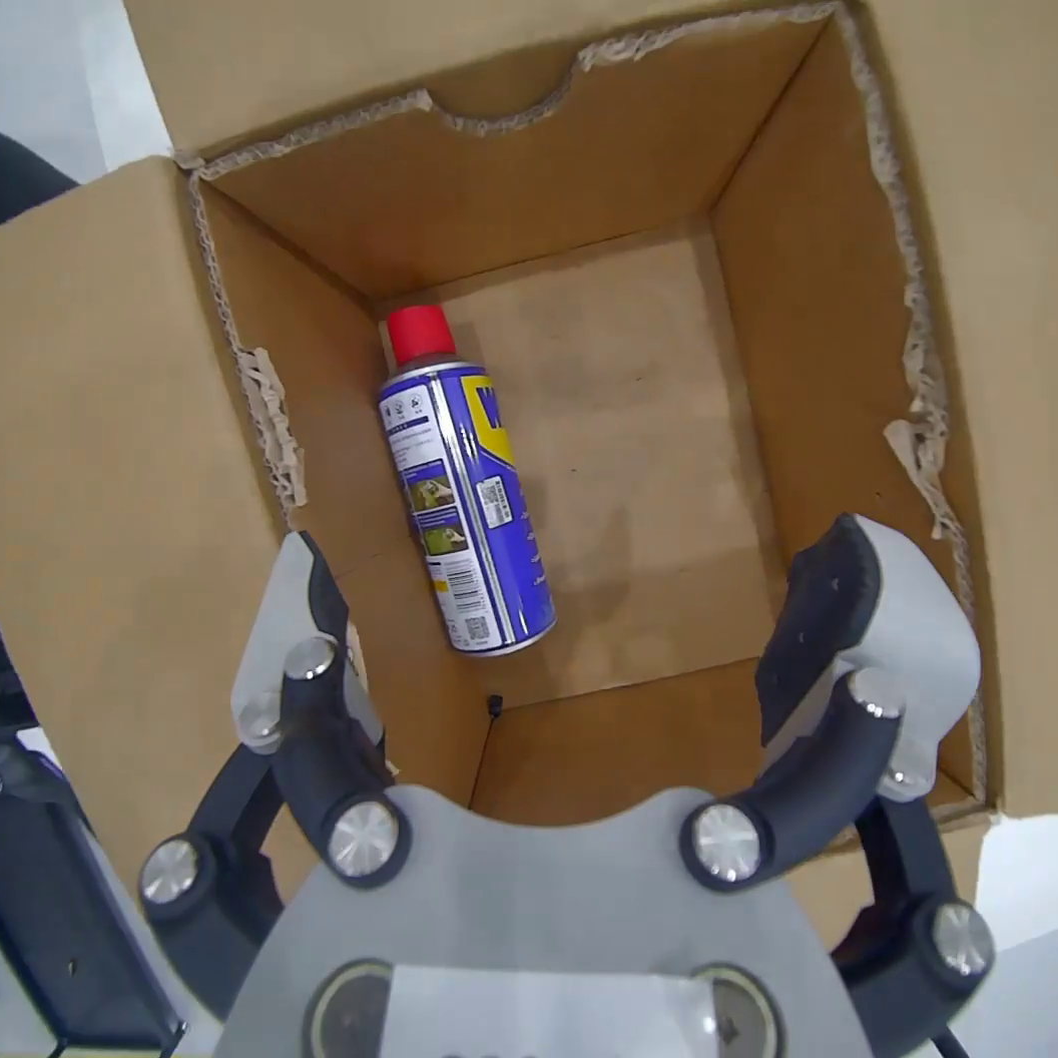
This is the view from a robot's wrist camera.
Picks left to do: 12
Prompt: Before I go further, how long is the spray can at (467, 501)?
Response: Around 192 mm long.

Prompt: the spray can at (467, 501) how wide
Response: roughly 61 mm

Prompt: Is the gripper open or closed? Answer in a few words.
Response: The gripper is open.

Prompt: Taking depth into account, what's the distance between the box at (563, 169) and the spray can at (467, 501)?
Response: My estimate is 159 mm.

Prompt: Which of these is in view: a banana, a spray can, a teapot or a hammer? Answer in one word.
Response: can

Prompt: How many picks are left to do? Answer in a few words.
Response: 12 picks

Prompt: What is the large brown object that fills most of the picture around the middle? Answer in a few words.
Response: an open cardboard box

